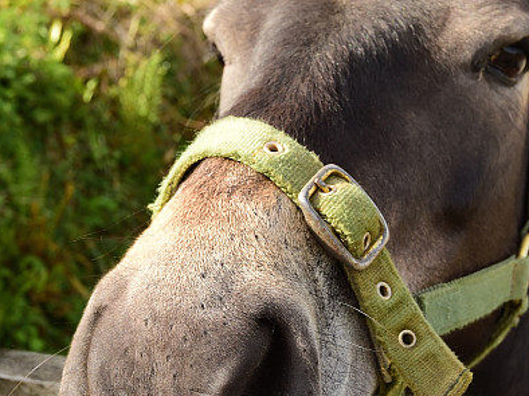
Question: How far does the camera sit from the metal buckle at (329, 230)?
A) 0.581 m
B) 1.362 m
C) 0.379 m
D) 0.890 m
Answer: A

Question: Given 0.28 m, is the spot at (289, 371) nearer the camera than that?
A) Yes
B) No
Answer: B

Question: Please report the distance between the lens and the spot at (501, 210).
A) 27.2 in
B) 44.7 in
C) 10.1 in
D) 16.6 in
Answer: A

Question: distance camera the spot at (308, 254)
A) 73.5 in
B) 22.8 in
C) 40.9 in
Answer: B

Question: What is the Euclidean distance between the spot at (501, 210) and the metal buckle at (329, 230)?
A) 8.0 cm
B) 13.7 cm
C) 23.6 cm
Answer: B

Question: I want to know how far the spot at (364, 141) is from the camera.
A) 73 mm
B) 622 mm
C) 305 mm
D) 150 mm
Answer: B

